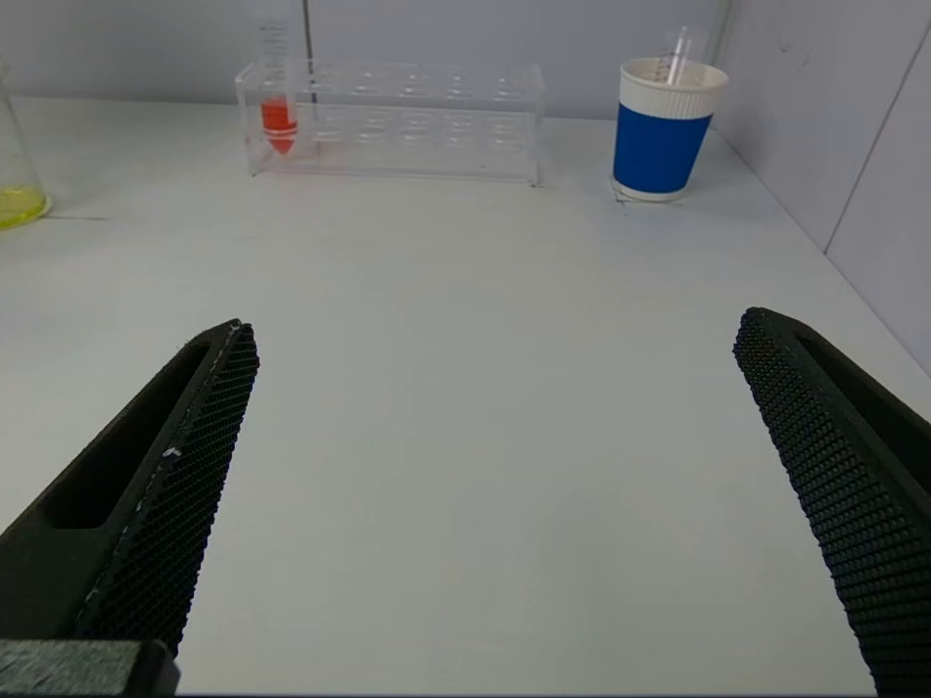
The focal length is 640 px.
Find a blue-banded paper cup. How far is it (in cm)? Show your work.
Position in the image: (666, 111)
Opposite edges: (664, 199), (673, 85)
Apparent span = √((673 - 664)² + (199 - 85)²) = 114 px
Real span ≈ 8.7 cm
Distance from the camera = focal length · real span / apparent span = 640 · 8.7 / 114 = 48.8 cm
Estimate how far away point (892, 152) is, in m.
0.381
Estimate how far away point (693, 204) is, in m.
0.503
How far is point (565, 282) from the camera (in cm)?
40.5
